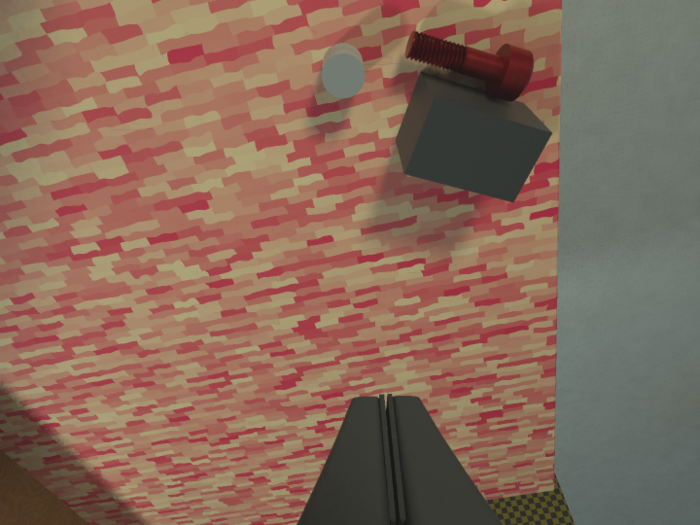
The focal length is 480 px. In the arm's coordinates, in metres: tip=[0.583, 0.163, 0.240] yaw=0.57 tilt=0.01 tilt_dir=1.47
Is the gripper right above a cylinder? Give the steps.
Cylinder: pixel (342, 70)
Where the gripper would land: (350, 67)
Gap right in the image: about -0.006 m
Gap up in the image: about -0.001 m
Image right, in the arm's axes = (cos(yaw), sin(yaw)) = (cos(0.57), sin(0.57)) = (0.842, 0.540)
Image up, in the arm's axes = (-sin(yaw), cos(yaw)) = (-0.540, 0.842)
Move = gap right * image right + gap up * image up = -0.006 * (0.842, 0.540) + (-0.001) * (-0.540, 0.842) = (-0.005, -0.004) m
Goal = tip + move = (0.583, 0.163) + (-0.005, -0.004) = (0.578, 0.159) m
Length of the move = sqrt((-0.005)^2 + (-0.004)^2) = 0.006 m
Lined up (within 0.02 m)? 0.006 < 0.02, so yes
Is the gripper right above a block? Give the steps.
Block: pixel (469, 138)
Where the gripper would land: (350, 67)
Gap right in the image: about 0.085 m
Gap up in the image: about -0.040 m
Image right, in the arm's axes = (cos(yaw), sin(yaw)) = (cos(0.57), sin(0.57)) = (0.842, 0.540)
Image up, in the arm's axes = (-sin(yaw), cos(yaw)) = (-0.540, 0.842)
Move = gap right * image right + gap up * image up = 0.085 * (0.842, 0.540) + (-0.040) * (-0.540, 0.842) = (0.093, 0.012) m
Goal = tip + move = (0.583, 0.163) + (0.093, 0.012) = (0.676, 0.175) m
Length of the move = sqrt(0.093^2 + 0.012^2) = 0.094 m
Lined up (within 0.02 m)? 0.094 >= 0.02, so no
